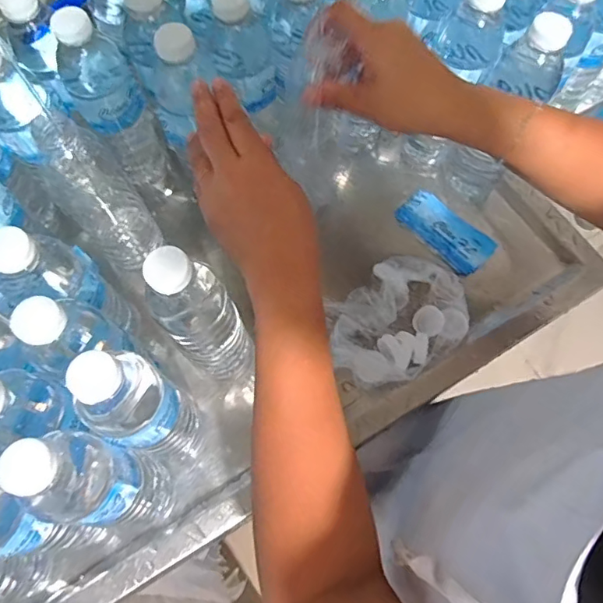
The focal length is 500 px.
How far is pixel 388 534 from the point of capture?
35.9 cm

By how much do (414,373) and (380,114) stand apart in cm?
24.6

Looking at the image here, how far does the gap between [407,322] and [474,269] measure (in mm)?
98

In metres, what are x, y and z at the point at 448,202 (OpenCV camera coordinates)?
(0.169, -0.113, 0.573)

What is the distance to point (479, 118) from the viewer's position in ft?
1.19

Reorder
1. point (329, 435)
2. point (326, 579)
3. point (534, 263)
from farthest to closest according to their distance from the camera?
point (534, 263) > point (329, 435) > point (326, 579)

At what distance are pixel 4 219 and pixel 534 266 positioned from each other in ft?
1.73

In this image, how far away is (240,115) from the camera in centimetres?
35.4

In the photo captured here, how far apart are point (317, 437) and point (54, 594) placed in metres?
0.31

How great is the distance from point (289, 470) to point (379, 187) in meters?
0.39

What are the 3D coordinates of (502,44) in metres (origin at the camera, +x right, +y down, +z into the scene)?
(0.206, -0.263, 0.509)

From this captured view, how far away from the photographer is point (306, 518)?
0.29m

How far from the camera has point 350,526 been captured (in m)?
0.29

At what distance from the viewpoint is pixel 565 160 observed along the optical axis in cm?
36.3

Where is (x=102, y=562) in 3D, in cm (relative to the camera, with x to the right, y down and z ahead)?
(-18.0, 23.6, 45.1)

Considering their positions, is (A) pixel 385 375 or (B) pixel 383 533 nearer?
(B) pixel 383 533

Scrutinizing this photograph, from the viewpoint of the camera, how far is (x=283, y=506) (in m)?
0.30

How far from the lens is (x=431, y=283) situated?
0.53m

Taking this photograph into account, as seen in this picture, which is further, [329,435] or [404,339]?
[404,339]

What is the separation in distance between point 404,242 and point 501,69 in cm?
20.3

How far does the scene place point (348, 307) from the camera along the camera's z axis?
520 mm

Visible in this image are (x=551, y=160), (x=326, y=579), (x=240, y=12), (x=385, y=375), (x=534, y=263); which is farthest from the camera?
(x=534, y=263)

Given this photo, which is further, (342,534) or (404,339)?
(404,339)
